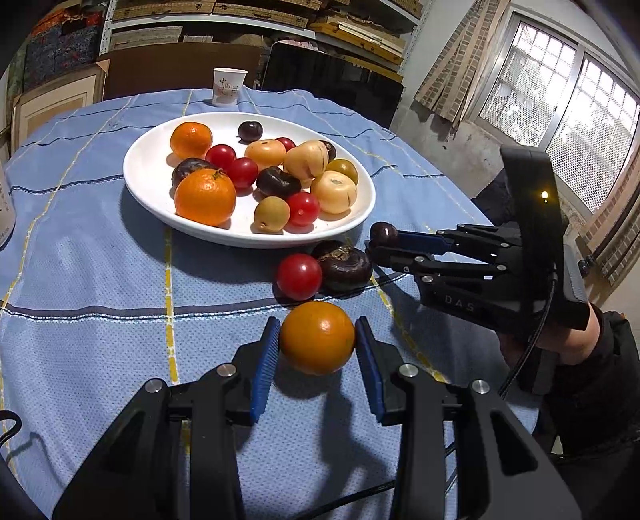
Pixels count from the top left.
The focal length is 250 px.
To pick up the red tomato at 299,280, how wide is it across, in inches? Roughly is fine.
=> 1 in
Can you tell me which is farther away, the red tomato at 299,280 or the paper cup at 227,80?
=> the paper cup
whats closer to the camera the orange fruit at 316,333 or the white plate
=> the orange fruit
